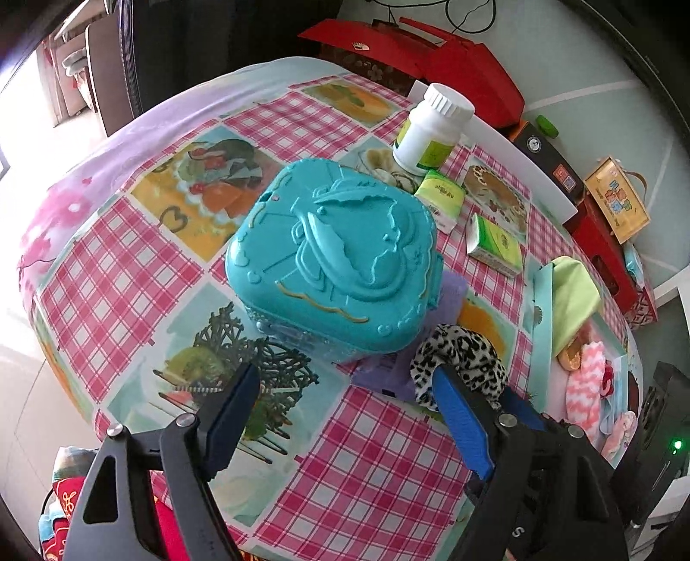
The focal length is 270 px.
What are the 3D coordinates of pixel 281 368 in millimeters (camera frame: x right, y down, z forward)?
(-38, 44, 156)

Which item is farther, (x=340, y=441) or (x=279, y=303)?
(x=340, y=441)

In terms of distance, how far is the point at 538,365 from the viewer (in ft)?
0.62

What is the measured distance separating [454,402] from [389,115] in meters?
0.37

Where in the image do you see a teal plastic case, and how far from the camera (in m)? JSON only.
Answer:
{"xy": [332, 255], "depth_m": 0.091}

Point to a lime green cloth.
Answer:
(573, 297)

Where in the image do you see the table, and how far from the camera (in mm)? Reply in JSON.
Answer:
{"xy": [129, 268], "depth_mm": 145}

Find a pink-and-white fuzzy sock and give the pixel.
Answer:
[581,388]

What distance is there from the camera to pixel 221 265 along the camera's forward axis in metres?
0.17

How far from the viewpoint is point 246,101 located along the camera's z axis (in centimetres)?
24.0

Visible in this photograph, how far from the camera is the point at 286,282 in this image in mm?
87

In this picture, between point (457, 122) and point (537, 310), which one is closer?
point (457, 122)

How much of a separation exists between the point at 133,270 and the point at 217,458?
15.5 cm

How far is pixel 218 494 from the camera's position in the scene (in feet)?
0.36

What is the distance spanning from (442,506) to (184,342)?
211mm

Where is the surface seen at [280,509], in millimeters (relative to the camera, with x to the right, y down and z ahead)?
(-37, 123, 114)

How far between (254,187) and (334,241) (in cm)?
14.7

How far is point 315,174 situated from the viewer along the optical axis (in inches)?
4.26

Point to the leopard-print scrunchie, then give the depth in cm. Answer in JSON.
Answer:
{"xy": [459, 360], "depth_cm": 14.2}

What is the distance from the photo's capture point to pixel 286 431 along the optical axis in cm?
13.9

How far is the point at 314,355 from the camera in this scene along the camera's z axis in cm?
16.4

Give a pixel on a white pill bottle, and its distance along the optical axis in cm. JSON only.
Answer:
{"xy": [431, 129], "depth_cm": 20.7}

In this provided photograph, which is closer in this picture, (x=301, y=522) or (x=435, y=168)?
(x=301, y=522)
